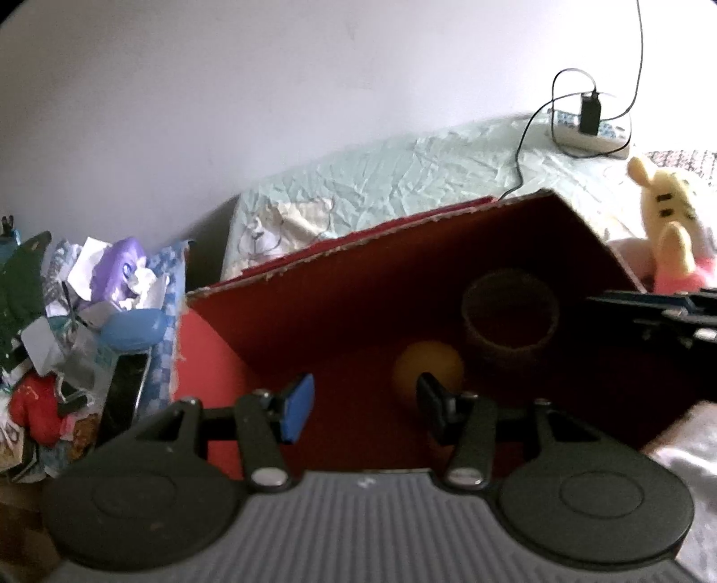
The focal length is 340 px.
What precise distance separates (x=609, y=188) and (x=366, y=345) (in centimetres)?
44.7

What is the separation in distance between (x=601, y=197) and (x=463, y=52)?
34.4cm

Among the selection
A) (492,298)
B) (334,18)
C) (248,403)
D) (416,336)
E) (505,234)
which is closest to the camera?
(248,403)

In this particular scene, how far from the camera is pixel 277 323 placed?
0.870 ft

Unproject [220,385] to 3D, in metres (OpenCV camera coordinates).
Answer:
(-0.113, 0.067, 0.231)

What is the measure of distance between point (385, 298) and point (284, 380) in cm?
13.1

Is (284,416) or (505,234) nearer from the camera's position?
(284,416)

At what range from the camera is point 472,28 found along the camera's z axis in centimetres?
42.1

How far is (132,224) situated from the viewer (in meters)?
0.56

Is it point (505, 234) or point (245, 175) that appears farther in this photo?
point (245, 175)

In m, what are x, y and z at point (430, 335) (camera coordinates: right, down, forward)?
(0.057, 0.035, 0.307)

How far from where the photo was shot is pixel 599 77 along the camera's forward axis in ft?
1.62

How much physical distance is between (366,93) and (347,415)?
1.660 ft

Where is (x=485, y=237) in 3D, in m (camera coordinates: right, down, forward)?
(0.088, -0.045, 0.240)

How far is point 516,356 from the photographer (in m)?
0.23

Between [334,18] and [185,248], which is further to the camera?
[185,248]

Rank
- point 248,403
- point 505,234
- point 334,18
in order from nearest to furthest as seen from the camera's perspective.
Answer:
point 248,403, point 505,234, point 334,18

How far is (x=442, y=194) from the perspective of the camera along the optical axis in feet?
1.49

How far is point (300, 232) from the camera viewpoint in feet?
1.49

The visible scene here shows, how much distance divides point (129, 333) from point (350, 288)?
356mm

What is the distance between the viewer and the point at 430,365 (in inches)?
9.23

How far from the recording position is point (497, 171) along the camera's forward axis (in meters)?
0.47

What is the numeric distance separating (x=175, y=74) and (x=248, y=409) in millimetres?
571
